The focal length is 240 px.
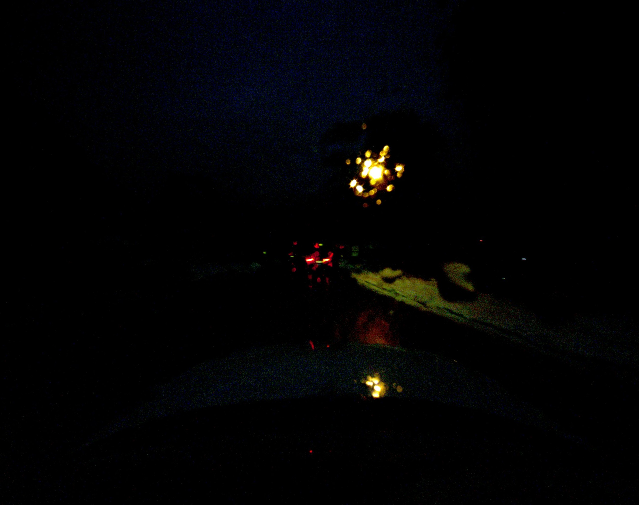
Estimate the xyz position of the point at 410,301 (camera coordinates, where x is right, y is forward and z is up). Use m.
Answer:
(2.63, 7.26, -1.50)

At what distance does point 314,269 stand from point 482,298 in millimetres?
12577

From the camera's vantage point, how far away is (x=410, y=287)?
9149mm

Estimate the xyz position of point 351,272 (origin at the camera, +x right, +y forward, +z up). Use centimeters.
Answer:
(200, 1707, -154)

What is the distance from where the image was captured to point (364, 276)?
14.6 meters

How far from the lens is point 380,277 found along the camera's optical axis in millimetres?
12881

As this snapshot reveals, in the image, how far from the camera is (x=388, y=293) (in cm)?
876

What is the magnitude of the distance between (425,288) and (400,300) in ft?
6.01

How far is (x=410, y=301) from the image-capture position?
722cm

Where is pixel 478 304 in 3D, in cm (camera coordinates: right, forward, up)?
(401, 620, -136)

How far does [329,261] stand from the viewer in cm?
1823

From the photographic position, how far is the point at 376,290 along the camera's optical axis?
9.41 meters

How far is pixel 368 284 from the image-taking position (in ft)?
36.0

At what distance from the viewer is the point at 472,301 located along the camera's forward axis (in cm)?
654
